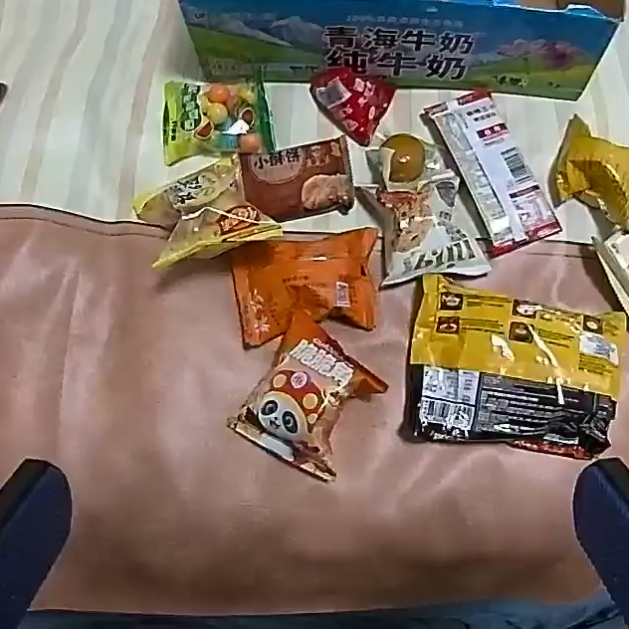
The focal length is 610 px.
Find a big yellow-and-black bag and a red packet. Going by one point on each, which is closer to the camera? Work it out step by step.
Big yellow-and-black bag: at (513, 370), depth ≈ 50.7 cm
Red packet: at (353, 102), depth ≈ 57.1 cm
Compare the depths: 50.7 < 57.1
Closer to the camera: big yellow-and-black bag
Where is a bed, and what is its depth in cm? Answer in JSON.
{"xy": [40, 47], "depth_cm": 59.4}
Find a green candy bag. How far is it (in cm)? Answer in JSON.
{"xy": [216, 118], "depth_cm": 57.6}
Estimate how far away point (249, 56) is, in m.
0.560
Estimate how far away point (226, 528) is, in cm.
48.7
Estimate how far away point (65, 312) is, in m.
0.525
